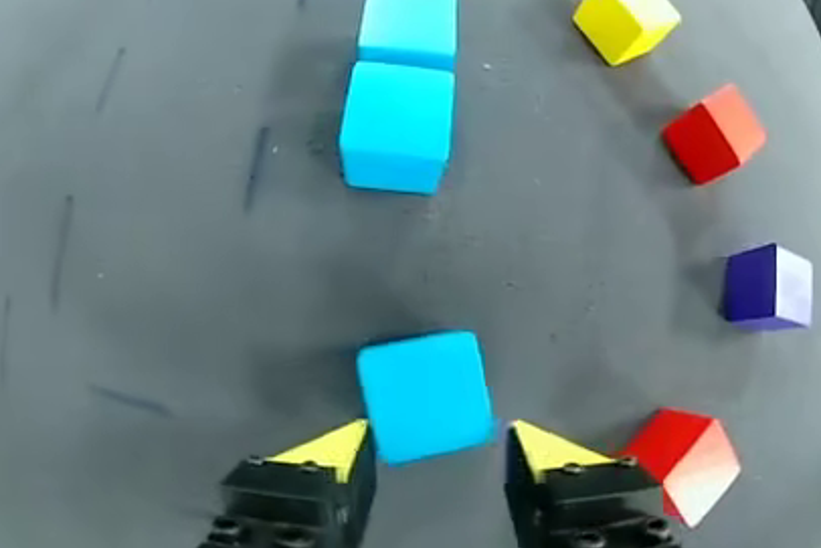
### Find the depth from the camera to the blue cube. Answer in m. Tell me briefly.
0.103 meters from the camera.

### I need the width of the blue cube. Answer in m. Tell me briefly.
Close to 0.031 meters.

